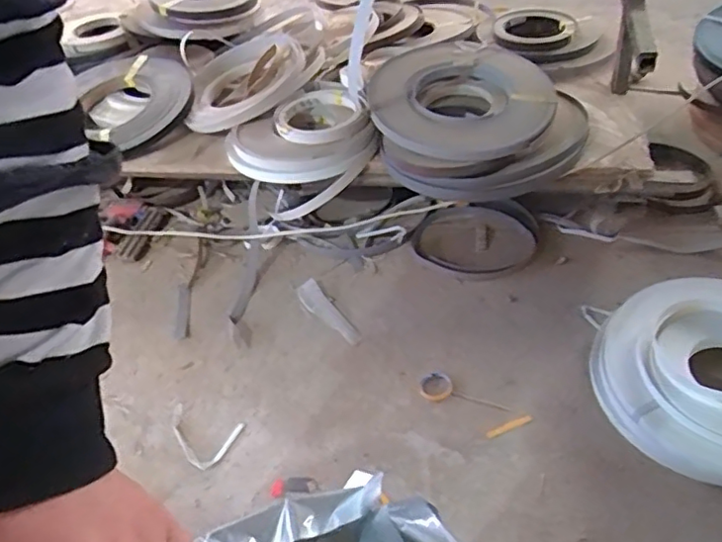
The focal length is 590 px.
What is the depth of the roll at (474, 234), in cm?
127.5
